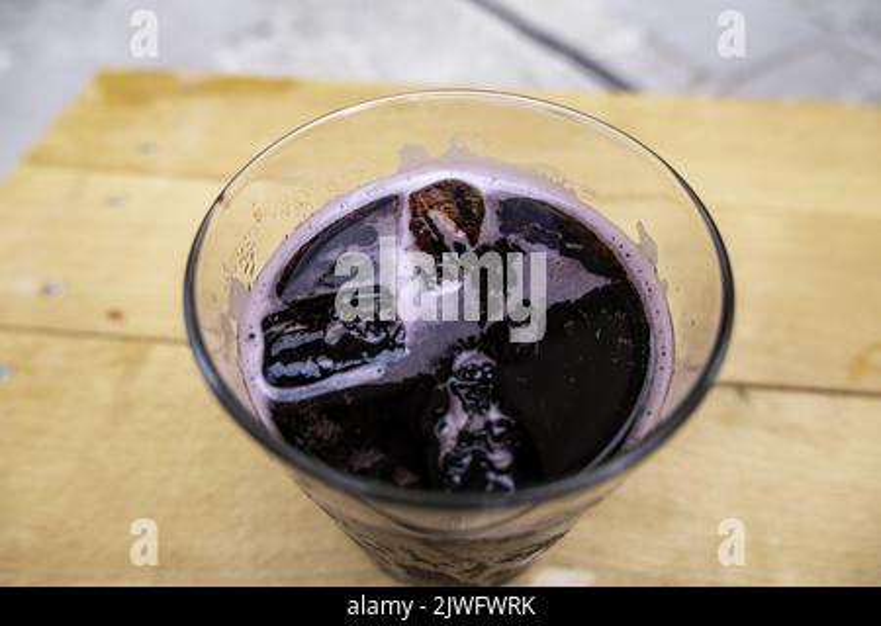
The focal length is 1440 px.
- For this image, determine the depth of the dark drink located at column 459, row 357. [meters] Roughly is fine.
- It's about 0.24 meters away.
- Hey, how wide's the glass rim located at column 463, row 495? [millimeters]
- I'd say 78 millimeters.
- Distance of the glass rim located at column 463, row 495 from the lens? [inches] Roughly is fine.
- The camera is 8 inches from the glass rim located at column 463, row 495.
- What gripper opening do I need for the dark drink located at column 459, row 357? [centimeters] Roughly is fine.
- I'd say 7 centimeters.
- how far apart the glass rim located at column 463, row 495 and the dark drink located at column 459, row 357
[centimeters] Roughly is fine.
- Somewhere around 4 centimeters.
